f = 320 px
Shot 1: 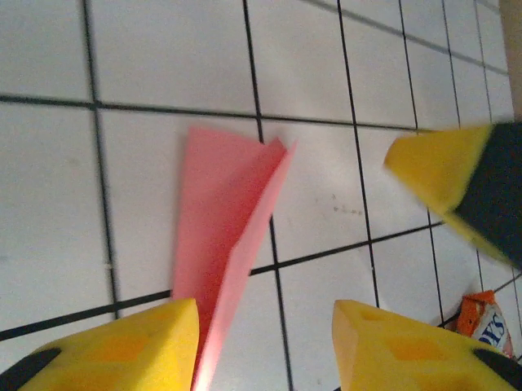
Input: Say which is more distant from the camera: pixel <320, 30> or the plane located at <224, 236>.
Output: pixel <320, 30>
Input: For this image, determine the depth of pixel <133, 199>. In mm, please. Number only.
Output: 166
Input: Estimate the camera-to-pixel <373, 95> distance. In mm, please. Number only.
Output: 293
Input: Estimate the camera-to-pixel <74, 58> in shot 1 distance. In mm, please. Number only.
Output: 156
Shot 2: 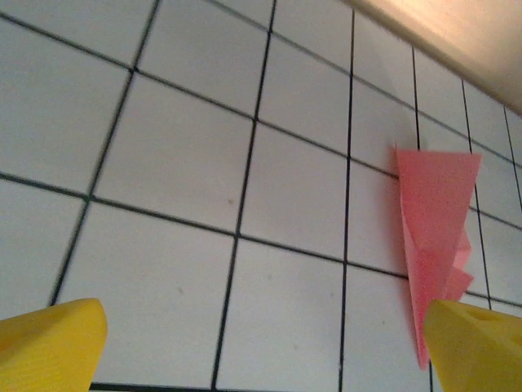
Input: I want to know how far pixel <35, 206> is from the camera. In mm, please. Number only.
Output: 182
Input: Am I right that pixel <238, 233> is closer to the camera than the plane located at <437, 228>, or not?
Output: yes
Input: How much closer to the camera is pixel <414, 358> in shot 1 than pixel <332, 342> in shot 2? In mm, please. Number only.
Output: 175
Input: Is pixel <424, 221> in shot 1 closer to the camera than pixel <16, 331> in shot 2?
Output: no
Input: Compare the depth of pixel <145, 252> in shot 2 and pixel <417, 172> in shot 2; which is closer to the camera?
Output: pixel <145, 252> in shot 2
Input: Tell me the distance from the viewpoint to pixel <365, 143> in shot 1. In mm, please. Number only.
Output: 279
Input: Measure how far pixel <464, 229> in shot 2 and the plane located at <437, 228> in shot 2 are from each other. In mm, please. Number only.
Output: 83
